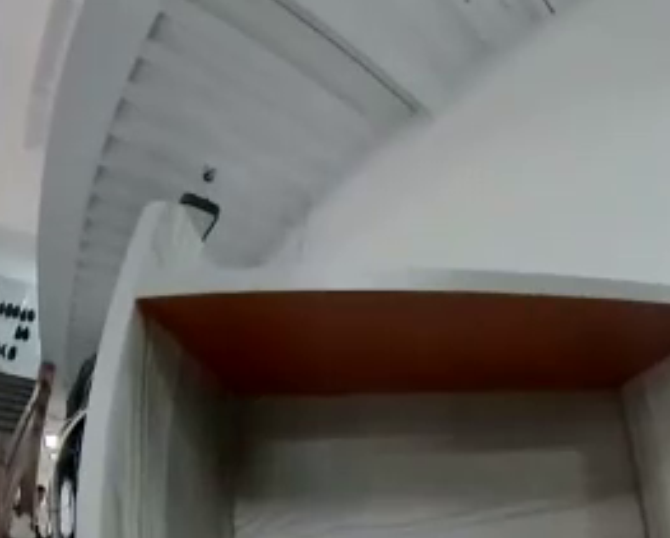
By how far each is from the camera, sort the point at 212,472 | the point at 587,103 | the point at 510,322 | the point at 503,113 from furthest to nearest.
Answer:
the point at 503,113 → the point at 587,103 → the point at 212,472 → the point at 510,322

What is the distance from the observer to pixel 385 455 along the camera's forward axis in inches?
9.34

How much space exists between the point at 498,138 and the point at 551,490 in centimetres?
124.0

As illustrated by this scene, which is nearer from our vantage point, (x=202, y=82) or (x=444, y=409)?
(x=444, y=409)

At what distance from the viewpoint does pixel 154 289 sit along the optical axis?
0.552 ft

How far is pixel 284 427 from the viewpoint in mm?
256

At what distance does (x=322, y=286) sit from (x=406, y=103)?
180.8 cm

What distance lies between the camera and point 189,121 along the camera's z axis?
192.4 centimetres

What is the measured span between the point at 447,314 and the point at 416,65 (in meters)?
1.526

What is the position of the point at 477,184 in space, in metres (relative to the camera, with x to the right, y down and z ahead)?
(0.437, -0.287, 1.217)

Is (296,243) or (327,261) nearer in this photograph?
(327,261)

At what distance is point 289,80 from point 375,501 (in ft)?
5.983

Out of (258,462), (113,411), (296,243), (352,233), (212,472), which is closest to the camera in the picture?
(113,411)

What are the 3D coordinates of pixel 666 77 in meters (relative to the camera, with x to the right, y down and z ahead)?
(0.807, -0.593, 0.802)

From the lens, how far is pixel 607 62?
99.0 centimetres

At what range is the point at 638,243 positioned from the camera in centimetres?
69.8

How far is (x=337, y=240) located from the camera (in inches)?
72.65

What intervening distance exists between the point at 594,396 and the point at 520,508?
113 millimetres

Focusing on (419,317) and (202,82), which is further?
(202,82)

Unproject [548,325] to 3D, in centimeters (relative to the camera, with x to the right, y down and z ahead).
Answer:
(10.4, 2.3, 17.0)

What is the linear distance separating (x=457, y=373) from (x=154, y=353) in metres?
0.170

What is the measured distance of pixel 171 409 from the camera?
0.183 metres

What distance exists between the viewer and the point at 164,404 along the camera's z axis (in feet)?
0.580
